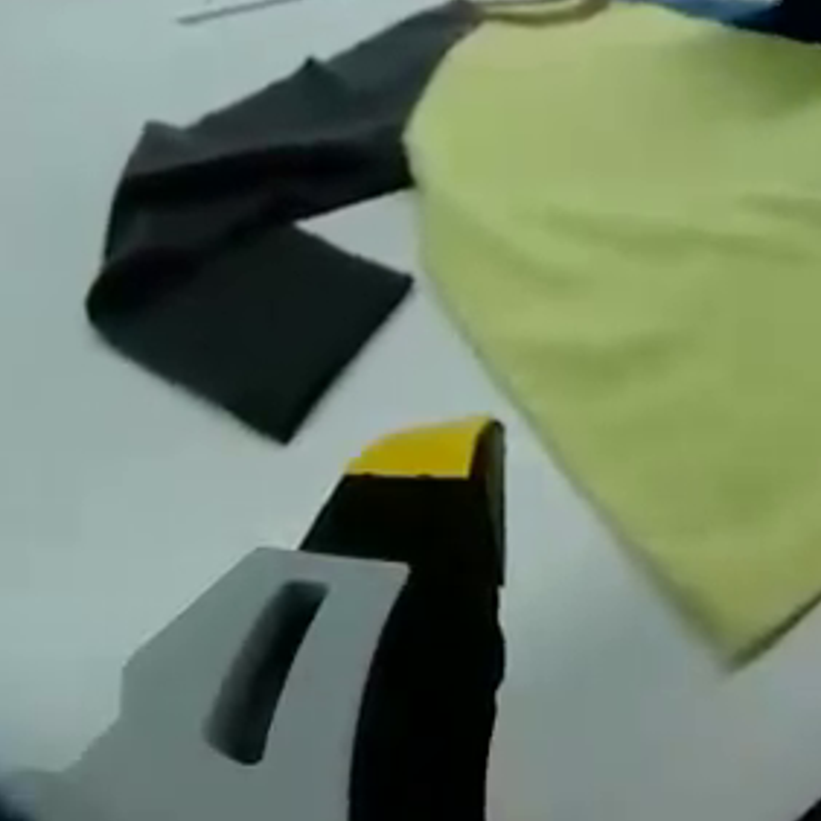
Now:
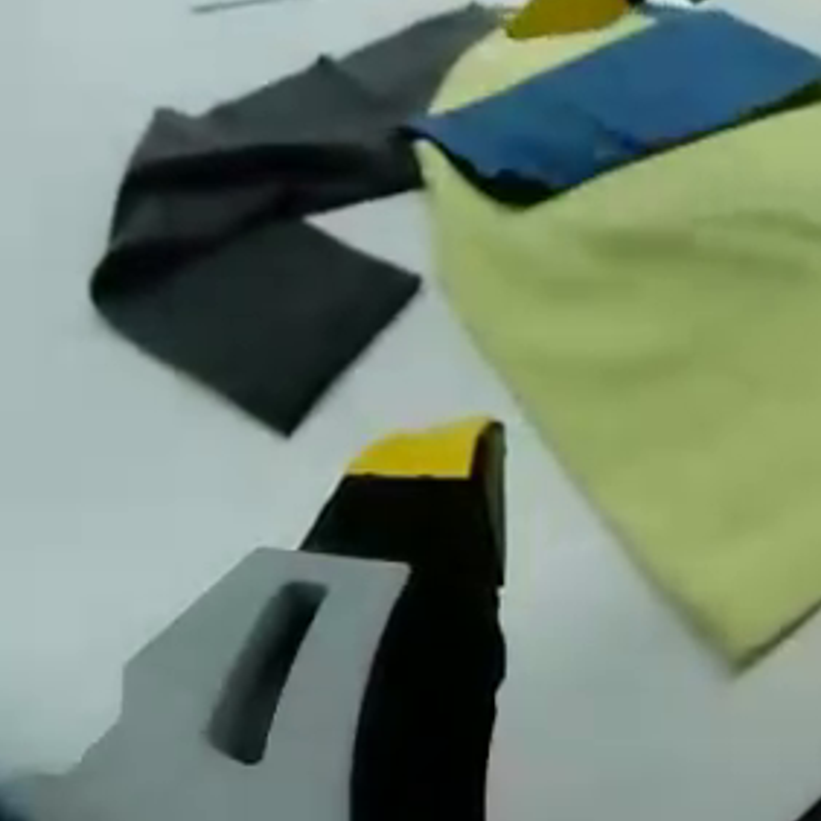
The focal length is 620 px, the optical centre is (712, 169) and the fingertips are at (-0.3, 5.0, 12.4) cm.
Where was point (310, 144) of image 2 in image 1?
[300, 147]
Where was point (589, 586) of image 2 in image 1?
[587, 583]
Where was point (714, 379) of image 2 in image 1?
[711, 370]
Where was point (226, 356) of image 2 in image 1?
[221, 365]
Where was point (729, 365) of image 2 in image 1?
[726, 354]
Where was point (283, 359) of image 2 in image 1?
[277, 366]
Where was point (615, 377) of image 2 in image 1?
[612, 371]
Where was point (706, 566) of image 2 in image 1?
[702, 560]
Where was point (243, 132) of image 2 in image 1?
[233, 140]
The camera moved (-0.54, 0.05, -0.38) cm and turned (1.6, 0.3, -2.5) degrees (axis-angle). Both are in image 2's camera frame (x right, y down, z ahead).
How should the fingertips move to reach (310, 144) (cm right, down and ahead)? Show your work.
Same point in image 1: (300, 147)
Lens distortion: too large to triangulate
Estimated depth ≈ 24.3 cm
Right of the camera ≈ -18.6 cm
Down from the camera ≈ -1.2 cm
Offset = (right, down, depth) − fingertips = (-18.6, -1.2, 24.3) − (-0.3, 5.0, 12.4) = (-18.3, -6.2, 11.9) cm
Between the fingers? no
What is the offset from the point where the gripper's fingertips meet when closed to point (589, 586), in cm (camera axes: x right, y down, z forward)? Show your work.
Same point in image 1: (587, 583)
Lens distortion: too large to triangulate
Estimated depth ≈ 14.3 cm
Right of the camera ≈ -3.4 cm
Down from the camera ≈ 11.8 cm
Offset = (right, down, depth) − fingertips = (-3.4, 11.8, 14.3) − (-0.3, 5.0, 12.4) = (-3.1, 6.8, 1.9) cm
Between the fingers? no
